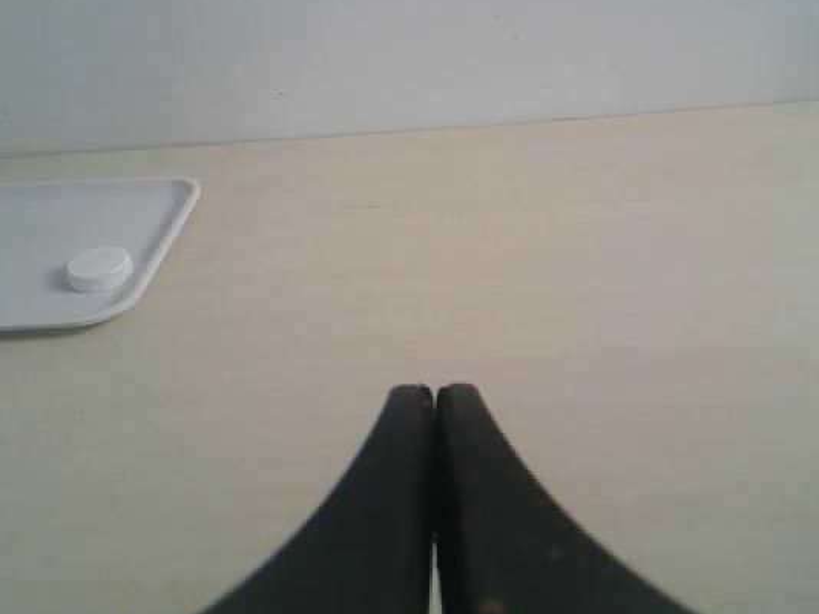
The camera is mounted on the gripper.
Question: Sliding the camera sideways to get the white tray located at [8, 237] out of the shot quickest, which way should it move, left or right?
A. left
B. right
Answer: B

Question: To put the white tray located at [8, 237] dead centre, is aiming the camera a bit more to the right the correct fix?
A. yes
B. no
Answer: B

